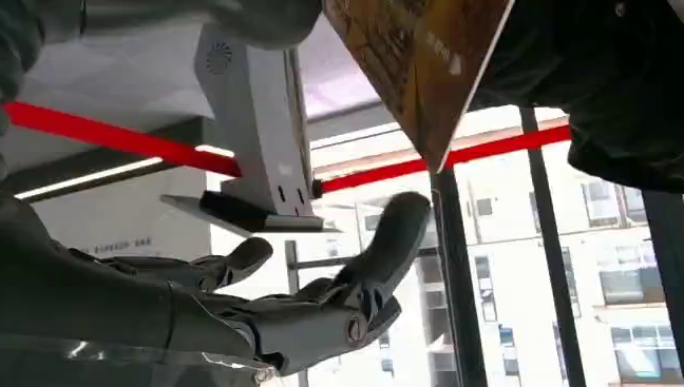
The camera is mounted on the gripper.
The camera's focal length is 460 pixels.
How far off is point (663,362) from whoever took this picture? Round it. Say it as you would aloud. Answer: two hundred eighty-two centimetres
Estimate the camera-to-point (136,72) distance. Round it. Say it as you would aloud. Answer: two hundred forty-five centimetres
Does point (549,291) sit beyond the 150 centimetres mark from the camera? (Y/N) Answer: Y
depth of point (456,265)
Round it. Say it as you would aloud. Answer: three hundred forty-four centimetres
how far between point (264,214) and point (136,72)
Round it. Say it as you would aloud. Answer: one hundred seventy-four centimetres
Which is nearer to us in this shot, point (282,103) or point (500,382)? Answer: point (282,103)
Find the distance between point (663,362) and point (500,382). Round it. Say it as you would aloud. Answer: ninety-six centimetres
